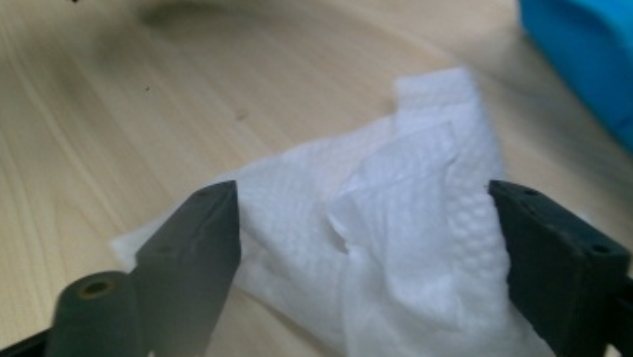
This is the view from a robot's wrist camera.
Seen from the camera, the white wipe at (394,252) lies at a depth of 81mm.
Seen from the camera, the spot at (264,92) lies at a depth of 165mm.
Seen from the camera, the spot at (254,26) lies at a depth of 188mm.
